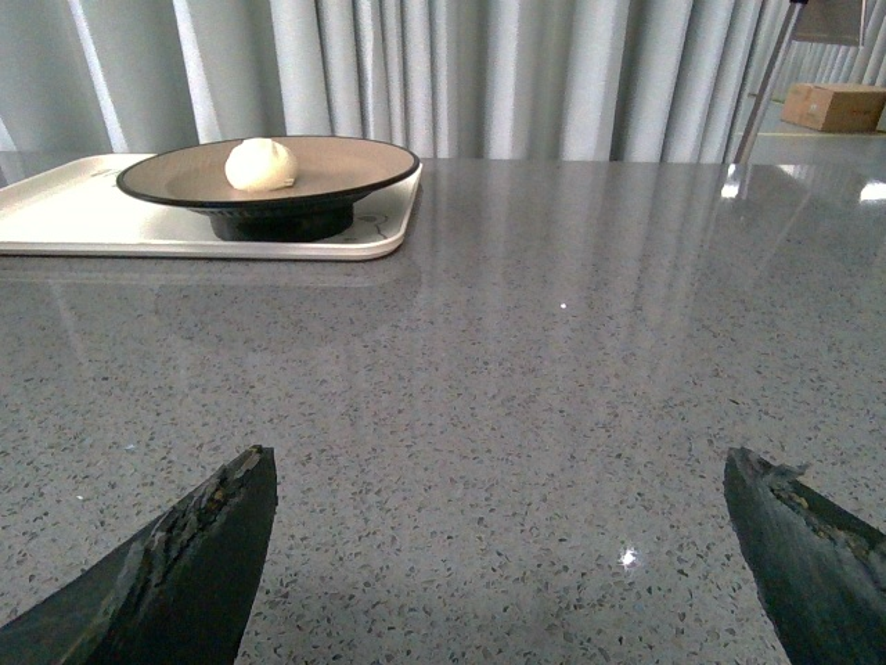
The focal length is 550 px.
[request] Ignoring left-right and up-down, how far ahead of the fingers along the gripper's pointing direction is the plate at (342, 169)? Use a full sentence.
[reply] The along-axis distance from the fingertips to the plate at (342, 169) works out to 42 centimetres.
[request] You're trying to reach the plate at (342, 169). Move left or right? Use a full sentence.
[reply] To reach the plate at (342, 169), the hand has to go left.
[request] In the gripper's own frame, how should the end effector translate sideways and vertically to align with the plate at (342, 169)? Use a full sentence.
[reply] Move the gripper 10 centimetres to the left and 5 centimetres down.
